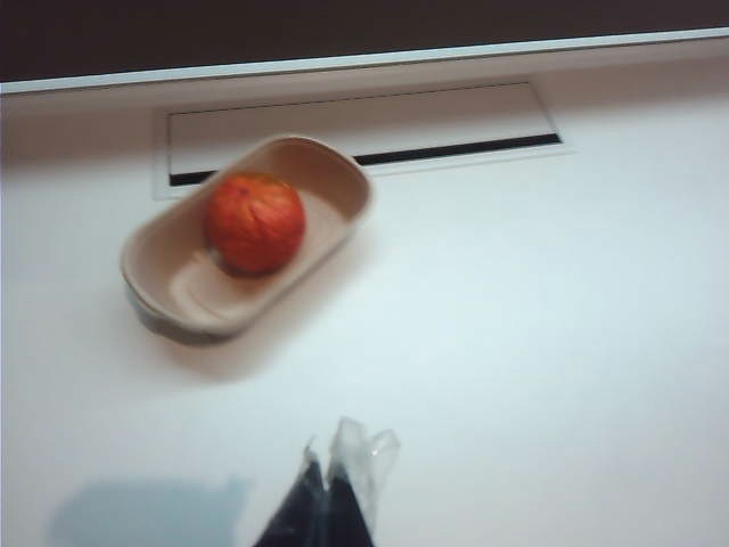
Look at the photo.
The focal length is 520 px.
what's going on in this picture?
a round reddish-orange thing sits in a beige open container on a white surface, with dark gripper tips at the bottom of the view.
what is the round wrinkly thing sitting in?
an open container
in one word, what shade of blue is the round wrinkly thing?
orange-red
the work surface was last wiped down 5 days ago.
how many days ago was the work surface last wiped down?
it was last wiped down 5 days ago.
Which object has the greater depth, the orange @ [255, 222] or the spot at [538, 48]?
spot at [538, 48]
